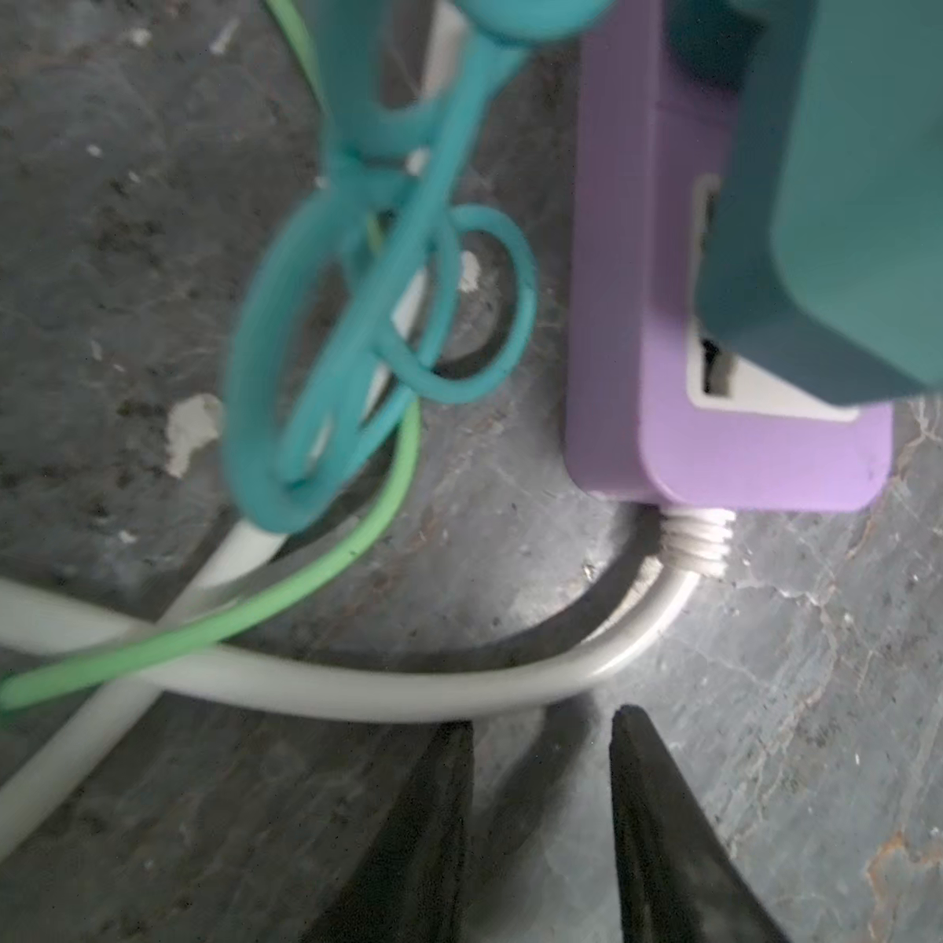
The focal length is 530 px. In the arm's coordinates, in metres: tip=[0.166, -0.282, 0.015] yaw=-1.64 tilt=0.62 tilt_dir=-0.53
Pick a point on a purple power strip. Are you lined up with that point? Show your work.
Purple power strip: pixel (661, 443)
Going straight down, the gripper lands at: (527, 734)
Offset right in the image ≈ 0.011 m
Offset up in the image ≈ 0.050 m
Image right, in the arm's axes = (cos(yaw), sin(yaw)) = (cos(-1.64), sin(-1.64)) = (-0.069, -0.998)
Image up, in the arm's axes = (-sin(yaw), cos(yaw)) = (0.998, -0.069)
Move = offset right × image right + offset up × image up = 0.011 × (-0.069, -0.998) + 0.050 × (0.998, -0.069) = (0.049, -0.014) m
New position = tip + move = (0.166, -0.282) + (0.049, -0.014) = (0.215, -0.296) m
Distance to move = √(0.049² + (-0.014)²) = 0.051 m
Lined up (within 0.02 m)? 0.051 ≥ 0.02, so no
